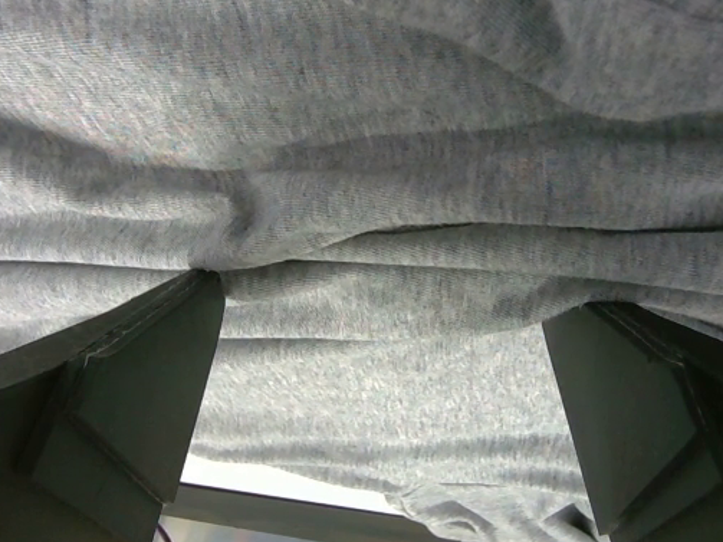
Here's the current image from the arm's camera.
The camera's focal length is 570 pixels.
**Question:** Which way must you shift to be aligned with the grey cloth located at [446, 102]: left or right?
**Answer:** right

